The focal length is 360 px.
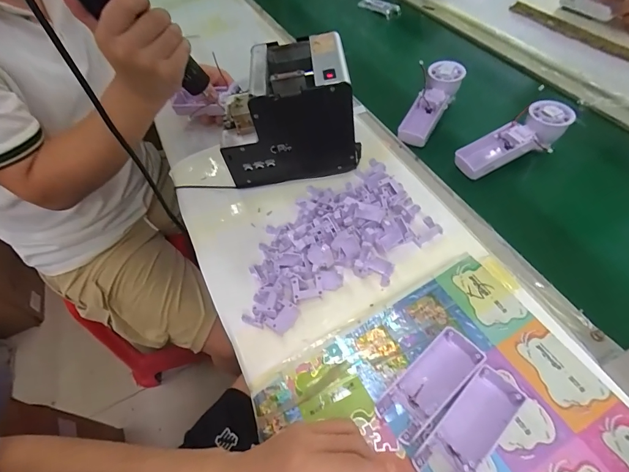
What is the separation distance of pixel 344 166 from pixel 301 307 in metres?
0.21

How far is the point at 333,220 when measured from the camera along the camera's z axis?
45.2cm

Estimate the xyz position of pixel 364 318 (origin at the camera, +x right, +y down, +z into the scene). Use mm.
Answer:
(55, 91, 396)

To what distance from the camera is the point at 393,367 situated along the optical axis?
366mm

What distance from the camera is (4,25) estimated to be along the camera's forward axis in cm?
48.9

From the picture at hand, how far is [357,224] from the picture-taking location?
17.99 inches

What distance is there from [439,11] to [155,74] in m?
0.69

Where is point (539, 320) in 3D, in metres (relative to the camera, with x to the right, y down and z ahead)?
(0.228, 0.085, 0.368)

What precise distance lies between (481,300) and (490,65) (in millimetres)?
519

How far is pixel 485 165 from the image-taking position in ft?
1.65

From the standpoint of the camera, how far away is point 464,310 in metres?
0.39

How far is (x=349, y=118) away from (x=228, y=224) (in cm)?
22.1

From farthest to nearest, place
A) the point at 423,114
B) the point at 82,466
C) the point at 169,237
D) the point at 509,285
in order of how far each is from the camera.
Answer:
the point at 169,237
the point at 423,114
the point at 509,285
the point at 82,466

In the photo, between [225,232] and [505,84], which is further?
[505,84]

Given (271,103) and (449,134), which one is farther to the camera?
(449,134)

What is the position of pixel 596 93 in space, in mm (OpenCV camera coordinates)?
(457, -231, 586)

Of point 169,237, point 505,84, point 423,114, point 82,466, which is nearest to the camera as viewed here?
point 82,466

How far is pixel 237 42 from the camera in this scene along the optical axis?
941mm

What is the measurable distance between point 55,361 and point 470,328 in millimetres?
1477

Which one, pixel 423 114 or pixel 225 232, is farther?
pixel 423 114

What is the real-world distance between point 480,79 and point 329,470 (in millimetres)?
703

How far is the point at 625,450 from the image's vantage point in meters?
0.30

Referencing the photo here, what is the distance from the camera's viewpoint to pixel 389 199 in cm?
46.3
